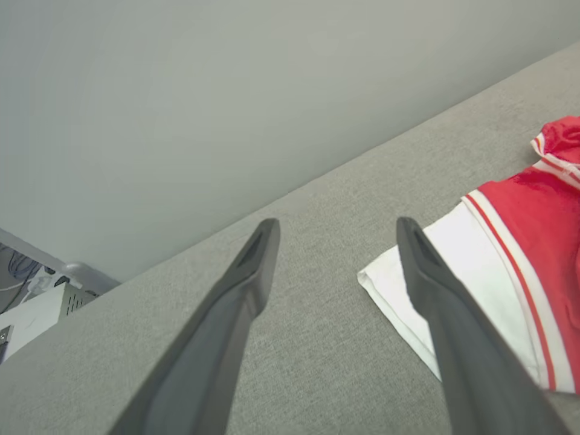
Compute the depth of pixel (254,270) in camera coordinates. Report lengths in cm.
It's 8.1 cm away.
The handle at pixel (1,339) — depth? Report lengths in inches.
About 25.5 in.
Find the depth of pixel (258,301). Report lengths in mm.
It's 84 mm away.
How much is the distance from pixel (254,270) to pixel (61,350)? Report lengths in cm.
Close to 34.7 cm.
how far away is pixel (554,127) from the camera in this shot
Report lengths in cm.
It's about 24.5 cm away.
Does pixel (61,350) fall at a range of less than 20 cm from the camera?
no
